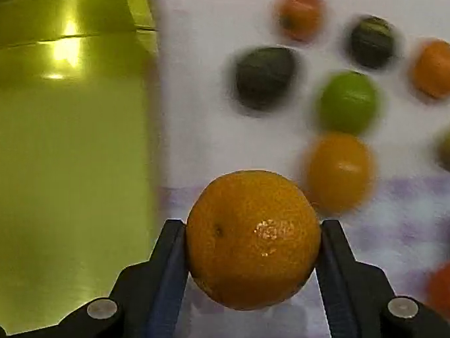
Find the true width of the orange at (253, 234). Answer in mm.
36 millimeters
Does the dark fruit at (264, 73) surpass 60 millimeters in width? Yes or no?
No
